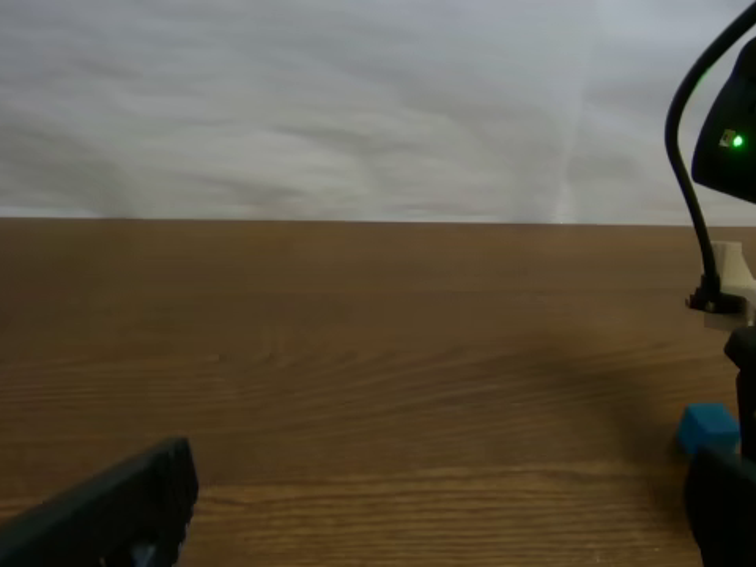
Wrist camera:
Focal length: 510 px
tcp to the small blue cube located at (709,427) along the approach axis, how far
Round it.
19 cm
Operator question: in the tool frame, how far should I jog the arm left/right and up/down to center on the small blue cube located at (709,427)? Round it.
right by 16 cm and down by 15 cm
